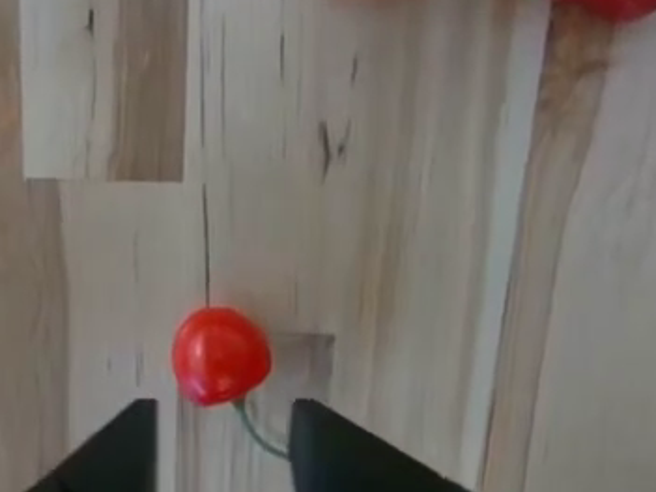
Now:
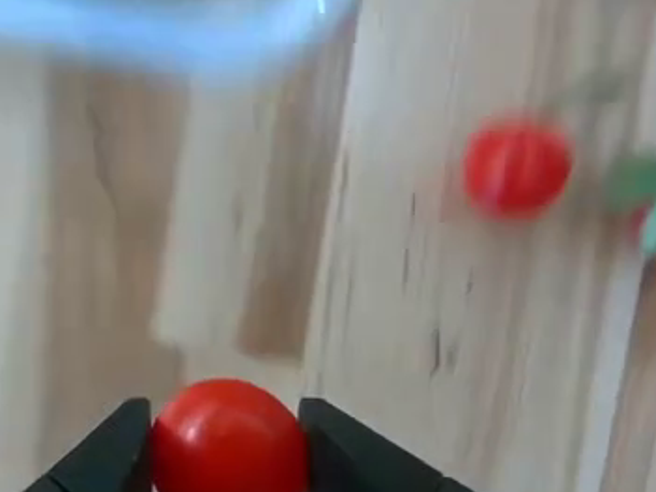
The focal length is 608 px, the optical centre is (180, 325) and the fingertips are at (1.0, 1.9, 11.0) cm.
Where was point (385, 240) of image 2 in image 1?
[257, 29]
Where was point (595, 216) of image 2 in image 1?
out of view
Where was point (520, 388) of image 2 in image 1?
[420, 173]
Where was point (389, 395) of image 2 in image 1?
[280, 199]
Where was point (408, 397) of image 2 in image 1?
[300, 199]
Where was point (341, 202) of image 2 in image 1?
out of view
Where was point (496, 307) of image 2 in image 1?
[386, 88]
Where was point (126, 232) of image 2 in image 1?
out of view
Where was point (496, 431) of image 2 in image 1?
[397, 223]
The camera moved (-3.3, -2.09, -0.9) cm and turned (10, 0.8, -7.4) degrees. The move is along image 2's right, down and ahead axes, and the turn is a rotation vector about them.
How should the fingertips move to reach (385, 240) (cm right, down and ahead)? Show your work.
Match in image 1: (257, 29)
Lens distortion: small
With the camera's turn undone = (257, 29) rotated by (-10, -0.8, 7.4) degrees = (272, 162)
Shift in x = 272 - 385 = -113 px
Pixels from centre = 272 - 180 = 92 px
Depth = (focal length * move right - pixels from centre * move ahead) / shift = (608 * (-3.3) - 92 * (-0.9)) / (-113) = (-2006.4 - (-82.8)) / (-113) = -1923.6 / (-113) = 17.0 cm
Right of the camera = (x - centre x) * depth / focal length = (385 - 180) * 17.0 / 608 = 5.7 cm
Down from the camera = (y - centre y) * depth / focal length = (240 - 325) * 17.0 / 608 = -2.4 cm
Offset = (right, down, depth) - fingertips = (5.7, -2.4, 17.0) - (1.0, 1.9, 11.0) = (4.7, -4.3, 6.0) cm
Would closing now pinch that exact spot? no
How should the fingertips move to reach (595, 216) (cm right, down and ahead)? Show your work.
Match in image 1: out of view, so can't triangulate
Estimated depth ~ 16.3 cm
Right of the camera ~ 11.3 cm
Down from the camera ~ -3.0 cm
Offset = (right, down, depth) - fingertips = (11.3, -3.0, 16.3) - (1.0, 1.9, 11.0) = (10.3, -4.9, 5.3) cm
Would closing now pinch that exact spot? no
